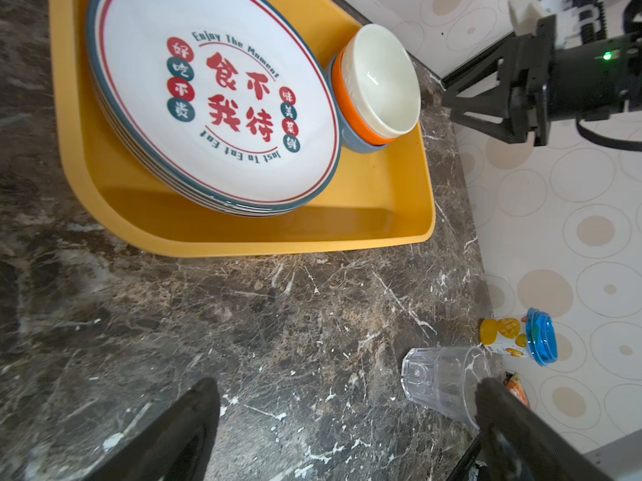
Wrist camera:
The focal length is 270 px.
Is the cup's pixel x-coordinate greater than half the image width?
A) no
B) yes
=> B
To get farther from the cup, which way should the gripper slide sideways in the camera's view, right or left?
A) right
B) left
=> B
